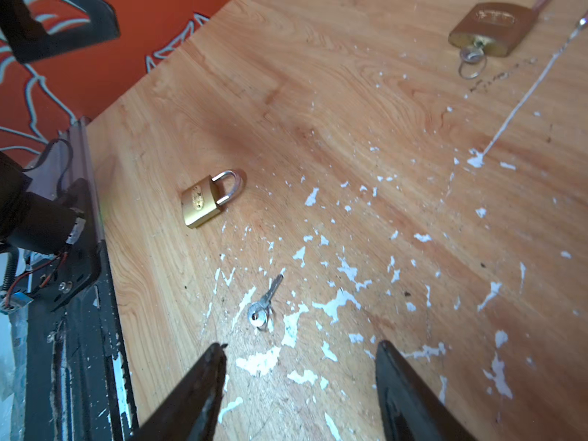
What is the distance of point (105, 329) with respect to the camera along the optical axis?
0.274 m

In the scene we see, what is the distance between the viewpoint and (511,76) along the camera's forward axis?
0.706 feet

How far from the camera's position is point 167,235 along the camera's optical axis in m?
0.294

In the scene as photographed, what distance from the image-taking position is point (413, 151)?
0.221 metres

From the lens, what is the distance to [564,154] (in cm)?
17.6

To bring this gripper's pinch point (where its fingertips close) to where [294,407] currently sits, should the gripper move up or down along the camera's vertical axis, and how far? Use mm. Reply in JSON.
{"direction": "down", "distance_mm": 75}

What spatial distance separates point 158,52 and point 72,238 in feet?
1.375

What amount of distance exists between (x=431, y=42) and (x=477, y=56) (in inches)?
2.14

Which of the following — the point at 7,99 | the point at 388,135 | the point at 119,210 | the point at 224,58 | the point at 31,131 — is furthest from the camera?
the point at 31,131

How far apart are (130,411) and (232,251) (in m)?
0.154

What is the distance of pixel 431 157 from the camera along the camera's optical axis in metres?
0.213

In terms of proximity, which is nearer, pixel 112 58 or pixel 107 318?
pixel 107 318

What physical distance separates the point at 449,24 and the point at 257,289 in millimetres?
337

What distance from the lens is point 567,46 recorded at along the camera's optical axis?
207 millimetres

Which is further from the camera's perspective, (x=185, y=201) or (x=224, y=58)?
(x=224, y=58)

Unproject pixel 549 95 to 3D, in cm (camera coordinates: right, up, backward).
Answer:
(21.1, 9.6, -19.6)

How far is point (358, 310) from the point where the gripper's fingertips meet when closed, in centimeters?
10.4

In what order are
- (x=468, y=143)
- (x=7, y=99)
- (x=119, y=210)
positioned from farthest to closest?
1. (x=7, y=99)
2. (x=119, y=210)
3. (x=468, y=143)

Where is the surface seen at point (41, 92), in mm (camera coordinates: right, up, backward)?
(-485, 232, -481)

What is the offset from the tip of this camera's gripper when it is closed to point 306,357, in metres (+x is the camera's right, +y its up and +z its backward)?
(0.008, -0.048, -0.091)

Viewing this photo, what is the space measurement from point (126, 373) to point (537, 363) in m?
0.320

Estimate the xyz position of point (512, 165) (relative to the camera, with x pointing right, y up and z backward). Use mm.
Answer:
(169, 40, -186)

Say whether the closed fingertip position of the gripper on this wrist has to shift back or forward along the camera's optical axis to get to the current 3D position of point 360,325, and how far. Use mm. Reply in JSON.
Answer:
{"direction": "forward", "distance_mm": 86}

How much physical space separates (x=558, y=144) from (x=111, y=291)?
1.462ft

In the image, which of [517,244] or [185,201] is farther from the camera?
[185,201]

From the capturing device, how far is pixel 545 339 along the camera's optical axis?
143mm

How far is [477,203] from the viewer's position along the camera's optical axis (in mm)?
185
